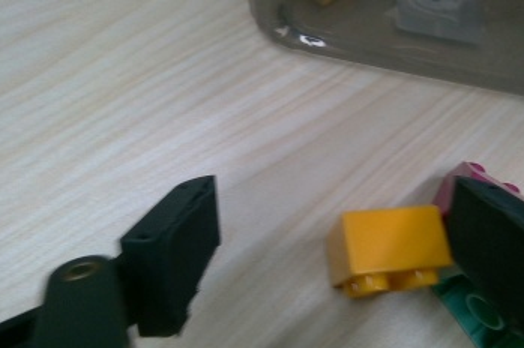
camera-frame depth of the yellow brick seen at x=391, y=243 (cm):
9.8
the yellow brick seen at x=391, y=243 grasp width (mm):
26
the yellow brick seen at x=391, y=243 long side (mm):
40
